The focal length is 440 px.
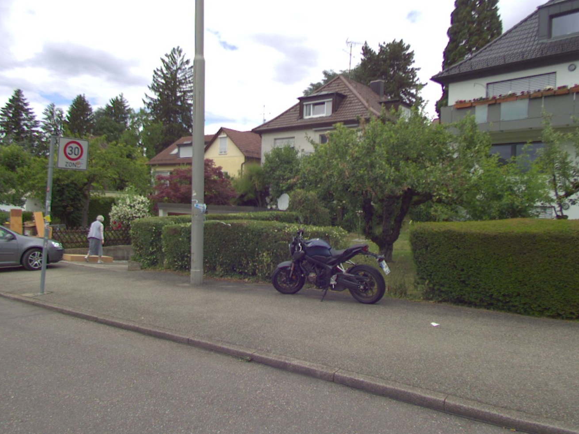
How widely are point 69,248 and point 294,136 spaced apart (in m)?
19.1

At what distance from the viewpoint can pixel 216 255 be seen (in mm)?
9817

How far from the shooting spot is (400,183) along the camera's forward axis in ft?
29.5

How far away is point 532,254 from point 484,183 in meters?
3.24

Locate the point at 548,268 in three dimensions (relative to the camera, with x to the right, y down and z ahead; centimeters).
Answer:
(345, 66, 610)

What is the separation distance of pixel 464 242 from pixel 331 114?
24.3 meters

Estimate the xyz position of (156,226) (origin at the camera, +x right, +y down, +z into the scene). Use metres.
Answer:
(-3.59, 0.25, 11.63)

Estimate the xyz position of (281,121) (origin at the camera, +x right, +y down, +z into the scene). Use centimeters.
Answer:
(-63, -699, 3273)

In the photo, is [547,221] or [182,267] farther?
[182,267]

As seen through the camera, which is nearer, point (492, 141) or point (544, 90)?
point (492, 141)

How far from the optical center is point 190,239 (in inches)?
406

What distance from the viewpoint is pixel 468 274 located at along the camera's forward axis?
6.76 m

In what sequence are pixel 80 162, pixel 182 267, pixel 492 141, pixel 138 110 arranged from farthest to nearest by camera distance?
pixel 138 110 > pixel 182 267 > pixel 492 141 > pixel 80 162

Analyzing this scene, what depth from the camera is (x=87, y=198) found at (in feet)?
73.5

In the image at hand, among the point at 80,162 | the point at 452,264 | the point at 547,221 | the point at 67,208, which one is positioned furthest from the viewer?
the point at 67,208

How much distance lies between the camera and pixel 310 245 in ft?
23.9

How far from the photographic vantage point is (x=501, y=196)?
8938 millimetres

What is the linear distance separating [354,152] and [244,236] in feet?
10.1

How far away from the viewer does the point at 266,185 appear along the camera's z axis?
24.6 meters

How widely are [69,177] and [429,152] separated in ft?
53.7

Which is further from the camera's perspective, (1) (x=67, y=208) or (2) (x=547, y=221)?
(1) (x=67, y=208)

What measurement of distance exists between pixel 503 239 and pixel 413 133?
3.77 metres

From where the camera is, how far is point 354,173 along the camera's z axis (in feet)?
30.9
